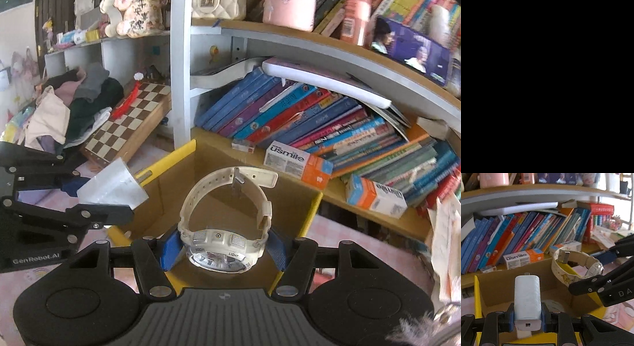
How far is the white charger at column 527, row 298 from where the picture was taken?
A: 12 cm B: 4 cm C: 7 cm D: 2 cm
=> A: 12 cm
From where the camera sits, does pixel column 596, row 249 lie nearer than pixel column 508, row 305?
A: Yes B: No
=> B: No
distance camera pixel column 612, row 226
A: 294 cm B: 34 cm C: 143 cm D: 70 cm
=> D: 70 cm
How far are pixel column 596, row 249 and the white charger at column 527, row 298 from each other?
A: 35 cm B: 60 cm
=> B: 60 cm
